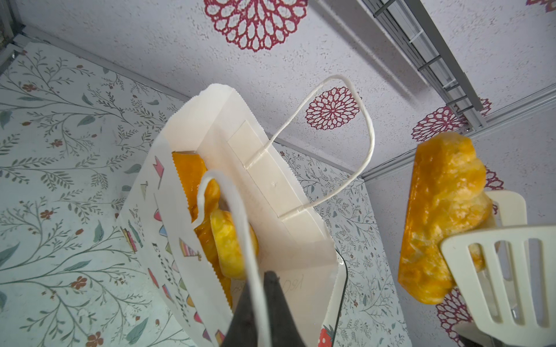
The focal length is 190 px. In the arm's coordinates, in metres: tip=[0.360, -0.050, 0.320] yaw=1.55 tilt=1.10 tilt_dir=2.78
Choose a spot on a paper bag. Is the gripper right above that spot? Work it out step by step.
Paper bag: at (271, 180)
Where the gripper would land: (156, 292)
Error right in the image ≈ 0.055 m
Error up in the image ≈ 0.097 m
Image right, in the arm's axes = (cos(yaw), sin(yaw)) = (cos(1.55), sin(1.55)) = (0.021, 1.000)
Image up, in the arm's axes = (-sin(yaw), cos(yaw)) = (-1.000, 0.021)
Move = error right × image right + error up × image up = 0.055 × (0.021, 1.000) + 0.097 × (-1.000, 0.021) = (-0.096, 0.057) m
Goal = tip + move = (0.360, -0.050) + (-0.096, 0.057) = (0.264, 0.007) m
Length of the move = √((-0.096)² + 0.057²) = 0.112 m
Lined up (within 0.02 m)? 0.112 ≥ 0.02, so no
